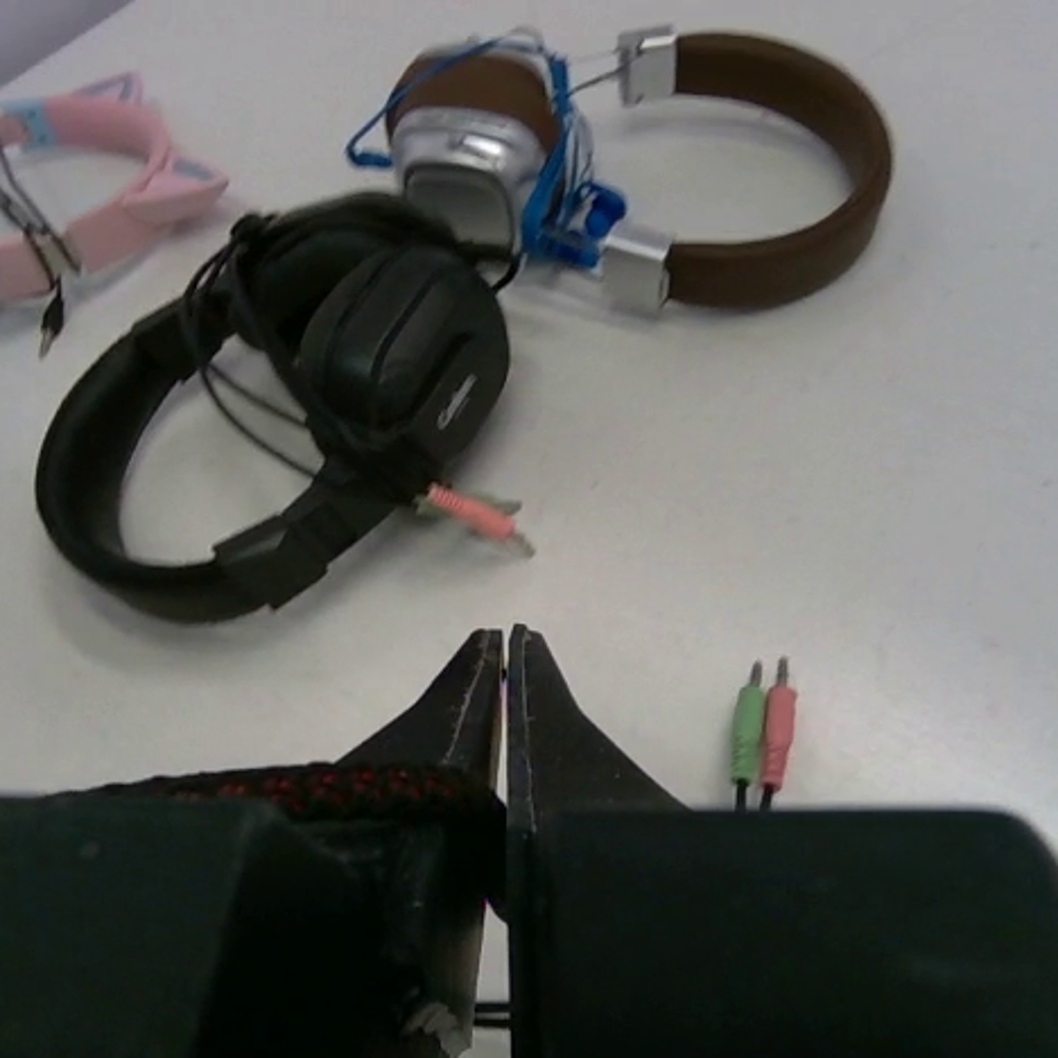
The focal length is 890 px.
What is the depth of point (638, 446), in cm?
33.6
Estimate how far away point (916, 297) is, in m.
0.356
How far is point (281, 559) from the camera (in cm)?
28.3
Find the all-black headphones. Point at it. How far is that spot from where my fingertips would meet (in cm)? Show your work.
Where the fingertips would meet: pixel (505, 654), depth ≈ 14.9 cm
All-black headphones: pixel (374, 317), depth ≈ 28.9 cm
Forward = object depth − fingertip depth = 28.9 − 14.9 = 14.0 cm
Right of the fingertips ≈ -4.9 cm
Down from the fingertips ≈ -9.4 cm
Straight-line distance = √(forward² + right² + down²) = √(14.0² + (-4.9)² + (-9.4)²) = 17.6 cm
